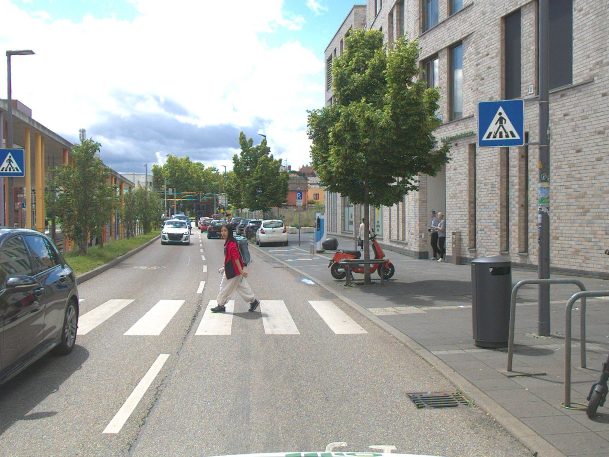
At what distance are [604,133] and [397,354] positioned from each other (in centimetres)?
979

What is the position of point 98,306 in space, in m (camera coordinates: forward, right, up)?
(11.35, -3.82, -1.37)

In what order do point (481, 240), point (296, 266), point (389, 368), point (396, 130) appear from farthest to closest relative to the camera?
point (296, 266), point (481, 240), point (396, 130), point (389, 368)

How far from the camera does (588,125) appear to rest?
585 inches

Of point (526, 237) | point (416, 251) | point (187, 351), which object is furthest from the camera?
point (416, 251)

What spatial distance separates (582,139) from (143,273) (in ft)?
41.7

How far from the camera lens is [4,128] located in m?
26.1

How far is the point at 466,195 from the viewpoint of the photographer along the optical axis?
796 inches

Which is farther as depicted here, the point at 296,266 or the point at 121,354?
the point at 296,266

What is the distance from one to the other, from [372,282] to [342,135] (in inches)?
154

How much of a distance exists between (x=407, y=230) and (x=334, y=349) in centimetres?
1895

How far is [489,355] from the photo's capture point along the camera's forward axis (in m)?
7.15

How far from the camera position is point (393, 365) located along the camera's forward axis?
6859mm

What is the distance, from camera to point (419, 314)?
10213 mm

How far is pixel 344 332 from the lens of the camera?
8940 millimetres

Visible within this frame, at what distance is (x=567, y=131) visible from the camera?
15.6 m

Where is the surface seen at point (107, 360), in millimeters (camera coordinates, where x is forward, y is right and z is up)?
(6968, -2228, -1425)

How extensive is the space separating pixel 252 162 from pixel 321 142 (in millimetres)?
26876

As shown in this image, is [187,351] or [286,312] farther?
[286,312]

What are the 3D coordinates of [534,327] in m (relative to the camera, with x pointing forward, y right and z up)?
(8.65, 3.24, -1.33)

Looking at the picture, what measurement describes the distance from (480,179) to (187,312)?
11819mm

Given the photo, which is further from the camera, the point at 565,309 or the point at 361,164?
the point at 361,164

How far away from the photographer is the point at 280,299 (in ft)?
42.3
